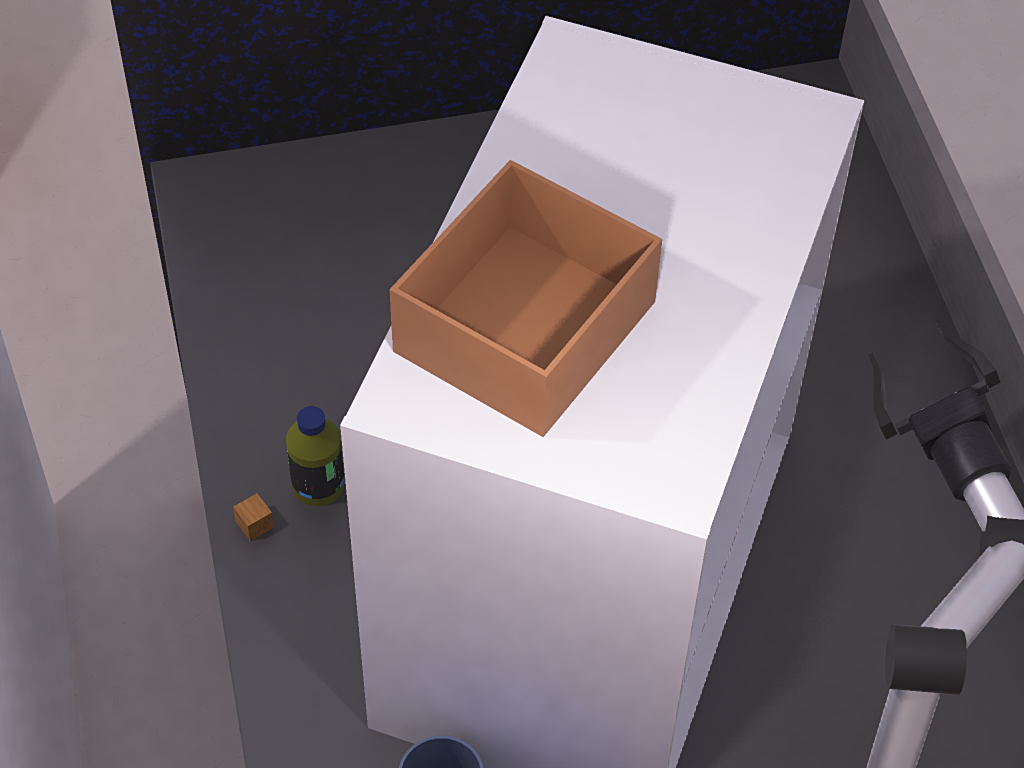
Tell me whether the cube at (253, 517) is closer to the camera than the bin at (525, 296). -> No
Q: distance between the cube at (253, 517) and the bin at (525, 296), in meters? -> ~0.61m
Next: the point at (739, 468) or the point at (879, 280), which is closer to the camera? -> The point at (739, 468)
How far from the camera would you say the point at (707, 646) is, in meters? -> ~2.20m
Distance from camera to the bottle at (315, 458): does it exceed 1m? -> Yes
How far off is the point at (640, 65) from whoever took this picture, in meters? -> ~1.95m
